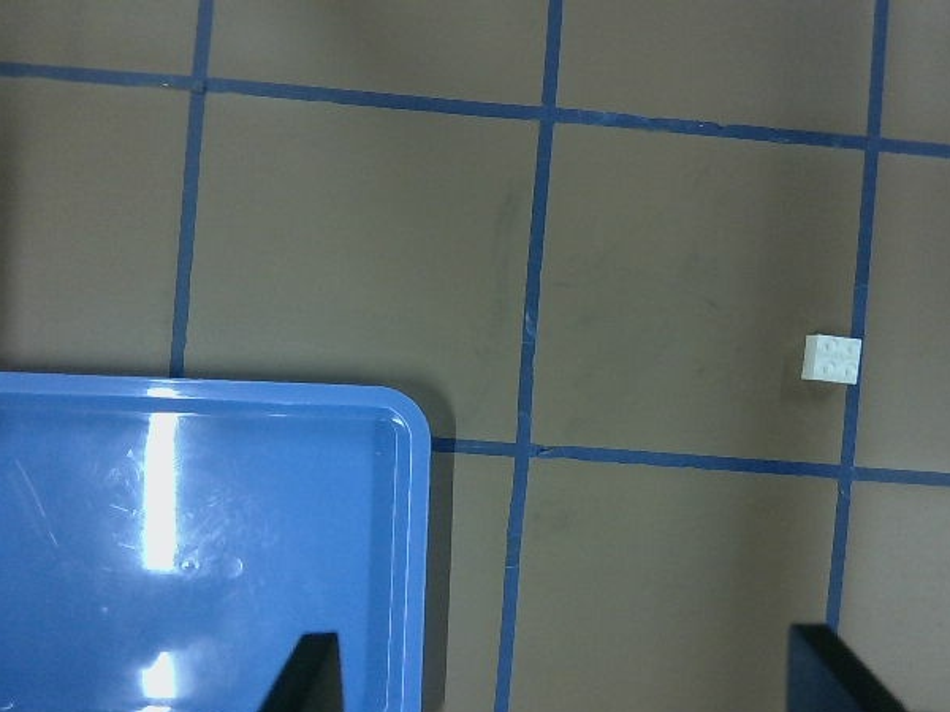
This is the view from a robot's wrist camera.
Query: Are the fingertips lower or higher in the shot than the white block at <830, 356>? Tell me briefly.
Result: In the shot, the fingertips appear lower than the white block at <830, 356>.
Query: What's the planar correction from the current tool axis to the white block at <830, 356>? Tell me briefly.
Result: Move 0.218 m right and 0.034 m up.
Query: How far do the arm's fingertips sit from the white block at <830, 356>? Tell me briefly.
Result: That's about 0.431 m.
